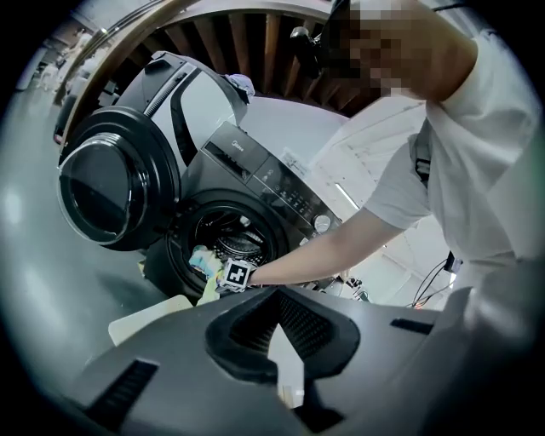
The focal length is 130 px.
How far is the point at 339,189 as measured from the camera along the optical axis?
378.3 centimetres

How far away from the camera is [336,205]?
4.75 metres

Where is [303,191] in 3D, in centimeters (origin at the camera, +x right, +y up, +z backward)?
(10.0, 9.3, -42.1)

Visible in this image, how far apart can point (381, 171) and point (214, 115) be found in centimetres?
298.0

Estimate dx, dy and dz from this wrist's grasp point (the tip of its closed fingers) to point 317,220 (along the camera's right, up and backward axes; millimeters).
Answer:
(145, 45, -330)

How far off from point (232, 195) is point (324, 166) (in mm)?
3989

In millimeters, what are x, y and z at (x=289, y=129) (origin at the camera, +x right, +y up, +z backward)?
(221, 1292, -1641)

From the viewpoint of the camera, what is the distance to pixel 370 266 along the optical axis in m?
3.81

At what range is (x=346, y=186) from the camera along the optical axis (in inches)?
142.61

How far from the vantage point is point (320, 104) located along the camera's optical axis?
1.48 meters

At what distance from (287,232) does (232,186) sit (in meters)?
0.24

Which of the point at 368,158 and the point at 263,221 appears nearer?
the point at 263,221

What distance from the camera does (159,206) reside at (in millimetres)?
323

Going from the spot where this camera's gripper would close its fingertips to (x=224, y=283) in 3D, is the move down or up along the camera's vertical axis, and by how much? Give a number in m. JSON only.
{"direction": "down", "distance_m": 0.131}

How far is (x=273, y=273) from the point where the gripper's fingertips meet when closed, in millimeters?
251

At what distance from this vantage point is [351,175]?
294.0 cm

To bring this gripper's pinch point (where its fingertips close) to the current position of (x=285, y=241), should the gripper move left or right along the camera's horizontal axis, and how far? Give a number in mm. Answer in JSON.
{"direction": "right", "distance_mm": 35}

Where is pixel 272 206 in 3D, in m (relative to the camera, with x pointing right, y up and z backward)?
(-0.003, 0.040, -0.421)

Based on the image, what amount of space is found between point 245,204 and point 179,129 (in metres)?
0.50

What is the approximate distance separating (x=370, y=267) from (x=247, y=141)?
530.4 cm

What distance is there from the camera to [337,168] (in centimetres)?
317.4

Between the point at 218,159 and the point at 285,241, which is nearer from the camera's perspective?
the point at 218,159

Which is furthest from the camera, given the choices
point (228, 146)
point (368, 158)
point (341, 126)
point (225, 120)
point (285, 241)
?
point (368, 158)

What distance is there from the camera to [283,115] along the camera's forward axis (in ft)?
5.13

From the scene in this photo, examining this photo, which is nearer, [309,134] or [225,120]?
[225,120]

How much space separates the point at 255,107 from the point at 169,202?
192.9 cm

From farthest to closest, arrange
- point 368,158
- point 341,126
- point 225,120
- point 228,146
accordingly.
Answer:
1. point 368,158
2. point 341,126
3. point 225,120
4. point 228,146
